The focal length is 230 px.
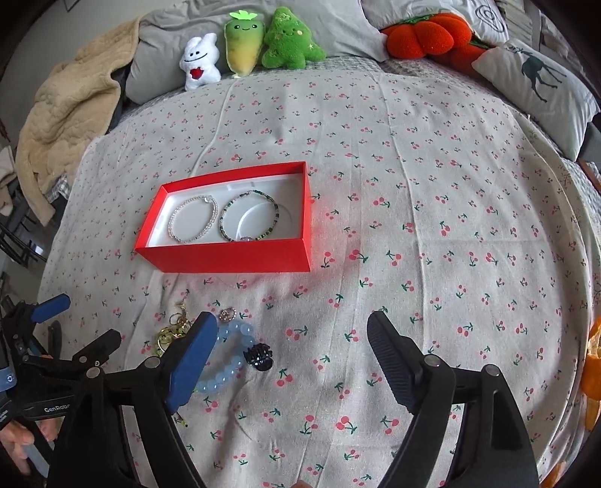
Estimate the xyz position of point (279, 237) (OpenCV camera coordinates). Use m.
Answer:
(-0.014, -0.014, 0.207)

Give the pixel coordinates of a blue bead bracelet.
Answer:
(229, 360)

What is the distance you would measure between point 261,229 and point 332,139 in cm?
19.3

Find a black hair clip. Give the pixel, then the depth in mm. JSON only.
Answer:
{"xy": [259, 355], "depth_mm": 176}

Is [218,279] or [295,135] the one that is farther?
[295,135]

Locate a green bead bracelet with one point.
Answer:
(248, 216)

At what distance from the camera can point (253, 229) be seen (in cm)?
21.8

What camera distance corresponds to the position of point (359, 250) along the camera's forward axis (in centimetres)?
21.8

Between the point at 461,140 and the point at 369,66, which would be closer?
the point at 461,140

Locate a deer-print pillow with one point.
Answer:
(537, 82)

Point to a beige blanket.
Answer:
(63, 117)

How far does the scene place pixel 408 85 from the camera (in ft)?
1.07

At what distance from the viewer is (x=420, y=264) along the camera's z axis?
199 millimetres

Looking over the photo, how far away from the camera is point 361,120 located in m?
0.32

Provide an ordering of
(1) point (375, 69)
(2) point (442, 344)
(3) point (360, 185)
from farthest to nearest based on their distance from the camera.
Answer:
(1) point (375, 69) → (3) point (360, 185) → (2) point (442, 344)

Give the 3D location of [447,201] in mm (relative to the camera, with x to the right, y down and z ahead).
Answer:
(182, -62, 226)

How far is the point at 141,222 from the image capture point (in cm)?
28.8

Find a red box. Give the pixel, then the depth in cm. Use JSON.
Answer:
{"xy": [225, 256], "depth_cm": 20.3}

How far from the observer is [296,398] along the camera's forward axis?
0.16 meters

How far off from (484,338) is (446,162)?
9.31 inches

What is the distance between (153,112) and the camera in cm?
41.1

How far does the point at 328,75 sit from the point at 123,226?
0.47 metres

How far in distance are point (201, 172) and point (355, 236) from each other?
244 mm
